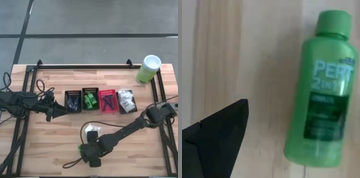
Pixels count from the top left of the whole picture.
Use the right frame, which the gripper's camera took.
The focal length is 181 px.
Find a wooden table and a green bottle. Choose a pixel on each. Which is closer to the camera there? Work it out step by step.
Wooden table: pixel (226, 45), depth ≈ 12.9 cm
Green bottle: pixel (325, 87), depth ≈ 10.6 cm
Depths: 10.6 < 12.9
Answer: green bottle
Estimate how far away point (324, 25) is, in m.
0.112
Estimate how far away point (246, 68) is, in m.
0.129
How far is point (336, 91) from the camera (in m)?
0.107
